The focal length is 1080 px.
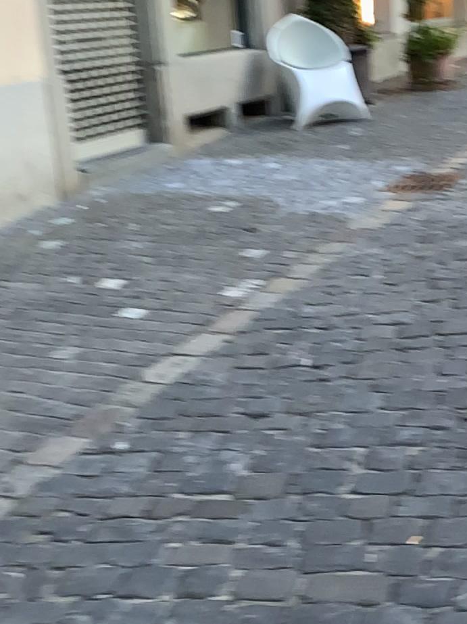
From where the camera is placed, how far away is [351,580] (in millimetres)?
2277

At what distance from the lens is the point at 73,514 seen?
2792 millimetres

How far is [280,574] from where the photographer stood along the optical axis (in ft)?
7.71

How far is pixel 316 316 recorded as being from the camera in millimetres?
3936

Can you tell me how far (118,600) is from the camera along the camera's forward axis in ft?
7.78

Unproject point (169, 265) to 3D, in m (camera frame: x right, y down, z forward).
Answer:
(-0.28, -0.21, 4.78)

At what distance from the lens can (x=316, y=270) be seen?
177 inches

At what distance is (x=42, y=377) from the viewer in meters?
3.71

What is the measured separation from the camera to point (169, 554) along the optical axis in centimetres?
252

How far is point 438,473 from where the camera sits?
2.65m

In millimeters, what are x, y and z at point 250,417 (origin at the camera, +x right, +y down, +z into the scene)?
(50, 309, 3185)
